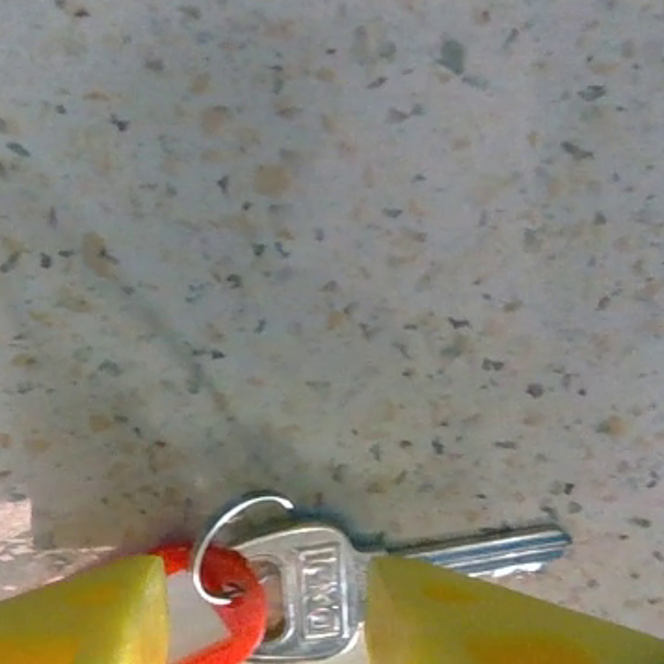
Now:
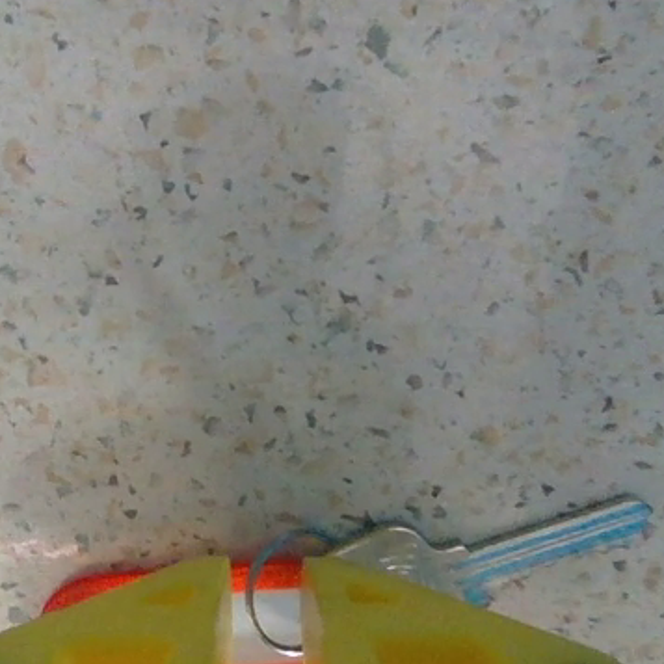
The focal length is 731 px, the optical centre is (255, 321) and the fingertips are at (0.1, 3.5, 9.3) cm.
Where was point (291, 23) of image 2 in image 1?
[359, 55]
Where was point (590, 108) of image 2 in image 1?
out of view
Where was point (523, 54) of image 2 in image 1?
[606, 39]
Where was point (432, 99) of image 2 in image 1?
[517, 105]
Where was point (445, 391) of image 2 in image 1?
[566, 393]
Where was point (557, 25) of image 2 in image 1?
[636, 1]
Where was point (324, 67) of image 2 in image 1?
[401, 95]
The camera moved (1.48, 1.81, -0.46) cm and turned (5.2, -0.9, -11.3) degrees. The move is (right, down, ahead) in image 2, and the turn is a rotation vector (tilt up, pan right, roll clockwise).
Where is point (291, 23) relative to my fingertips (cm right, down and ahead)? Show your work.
Match in image 1: (359, 55)
Lens distortion: small
Without the rotation = (359, 55) rotated by (-5.2, 0.9, 11.3) degrees = (410, 153)
Shift in y = 153 - 23 = 130 px
Pixels from centre = 153 - 321 = -168 px
Depth = (focal length × move down - pixels from centre × move ahead) / shift = (731 × 1.81 - (-168) × (-0.46)) / 130 = (1323.11 - 77.28) / 130 = 1245.83 / 130 = 9.6 cm
Right of the camera = (x - centre x) × depth / focal length = (291 - 255) × 9.6 / 731 = 0.5 cm
Down from the camera = (y - centre y) × depth / focal length = (23 - 321) × 9.6 / 731 = -3.9 cm
Offset = (right, down, depth) - fingertips = (0.5, -3.9, 9.6) - (0.1, 3.5, 9.3) = (0.4, -7.4, 0.3) cm
Between the fingers? no
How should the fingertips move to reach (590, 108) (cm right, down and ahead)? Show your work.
Match in image 1: out of view, so can't triangulate
Depth by eye ≈ 9.9 cm
Right of the camera = (x - centre x) × depth / focal length = (590 - 255) × 9.9 / 731 = 4.5 cm
Down from the camera = (y - centre y) × depth / focal length = (108 - 321) × 9.9 / 731 = -2.9 cm
Offset = (right, down, depth) - fingertips = (4.5, -2.9, 9.9) - (0.1, 3.5, 9.3) = (4.4, -6.4, 0.6) cm
Between the fingers? no
